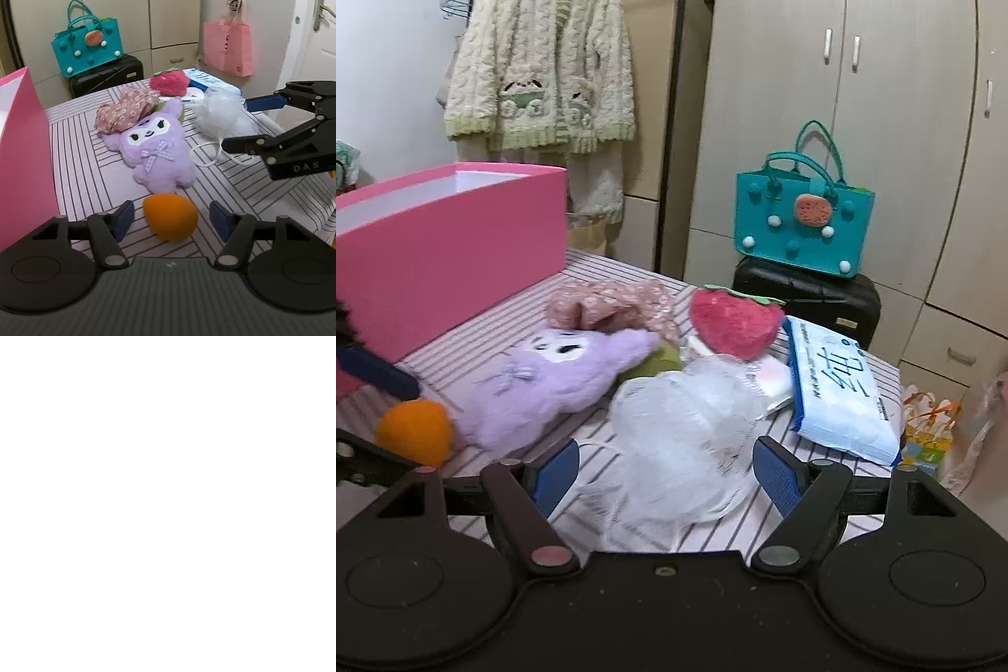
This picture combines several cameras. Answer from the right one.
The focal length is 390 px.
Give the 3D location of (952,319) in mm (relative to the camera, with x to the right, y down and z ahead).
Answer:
(742, -54, 817)

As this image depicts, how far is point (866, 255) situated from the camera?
87.1 centimetres

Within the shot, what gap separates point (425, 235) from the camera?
0.225 meters

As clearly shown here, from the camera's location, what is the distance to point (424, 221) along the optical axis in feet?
0.722

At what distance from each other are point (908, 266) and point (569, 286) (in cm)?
89.3

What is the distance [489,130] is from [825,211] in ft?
2.543

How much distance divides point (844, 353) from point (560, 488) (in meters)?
0.219

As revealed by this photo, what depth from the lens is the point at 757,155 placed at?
2.906 ft

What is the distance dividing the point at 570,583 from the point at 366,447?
0.117 meters

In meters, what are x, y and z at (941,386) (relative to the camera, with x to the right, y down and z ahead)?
(0.773, 0.132, 0.902)

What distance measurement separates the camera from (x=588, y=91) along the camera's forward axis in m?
0.913

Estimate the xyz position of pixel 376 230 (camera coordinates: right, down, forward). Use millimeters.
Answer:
(-189, -71, 187)

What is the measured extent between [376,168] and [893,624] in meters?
1.563

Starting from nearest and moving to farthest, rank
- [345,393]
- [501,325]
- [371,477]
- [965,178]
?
[371,477] → [345,393] → [501,325] → [965,178]

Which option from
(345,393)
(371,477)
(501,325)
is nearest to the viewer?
(371,477)

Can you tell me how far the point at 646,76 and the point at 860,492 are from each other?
1.248 meters

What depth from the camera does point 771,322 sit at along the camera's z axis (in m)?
0.239

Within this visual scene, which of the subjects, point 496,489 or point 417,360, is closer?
point 496,489

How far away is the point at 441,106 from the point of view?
106.7cm

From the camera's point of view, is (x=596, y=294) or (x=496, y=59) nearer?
(x=596, y=294)

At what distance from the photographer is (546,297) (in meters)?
0.337

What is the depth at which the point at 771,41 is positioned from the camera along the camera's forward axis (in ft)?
2.381

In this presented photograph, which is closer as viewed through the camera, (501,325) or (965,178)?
(501,325)
